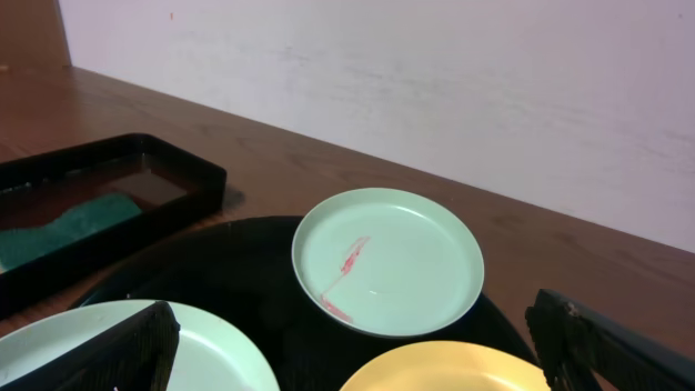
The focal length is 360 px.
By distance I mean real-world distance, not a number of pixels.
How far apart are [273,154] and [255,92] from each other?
0.164m

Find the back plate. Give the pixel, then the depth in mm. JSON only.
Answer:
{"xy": [388, 260], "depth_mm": 364}

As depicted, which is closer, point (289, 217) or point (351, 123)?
point (289, 217)

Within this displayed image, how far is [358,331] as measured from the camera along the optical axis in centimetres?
29.5

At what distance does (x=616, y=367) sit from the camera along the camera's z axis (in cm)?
6.2

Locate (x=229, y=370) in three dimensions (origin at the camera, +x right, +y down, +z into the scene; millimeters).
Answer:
(-83, 123, 251)

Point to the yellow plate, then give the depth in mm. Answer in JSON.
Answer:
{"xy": [446, 372], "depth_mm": 272}

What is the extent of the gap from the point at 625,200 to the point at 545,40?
25.9 centimetres

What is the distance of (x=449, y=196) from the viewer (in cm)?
55.7

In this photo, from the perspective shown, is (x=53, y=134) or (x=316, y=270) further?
(x=53, y=134)

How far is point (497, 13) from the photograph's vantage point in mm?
481

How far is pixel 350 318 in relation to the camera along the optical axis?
310 millimetres

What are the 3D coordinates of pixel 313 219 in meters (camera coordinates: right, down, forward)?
(-0.036, 0.025, 0.382)

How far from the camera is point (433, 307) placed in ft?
1.064

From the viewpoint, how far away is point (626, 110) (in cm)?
47.9

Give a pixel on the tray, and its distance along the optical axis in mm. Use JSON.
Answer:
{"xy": [258, 286], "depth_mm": 327}

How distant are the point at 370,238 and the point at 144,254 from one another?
0.716ft

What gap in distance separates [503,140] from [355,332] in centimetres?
39.7

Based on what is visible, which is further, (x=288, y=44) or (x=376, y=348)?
(x=288, y=44)

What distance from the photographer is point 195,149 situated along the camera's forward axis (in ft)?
1.858
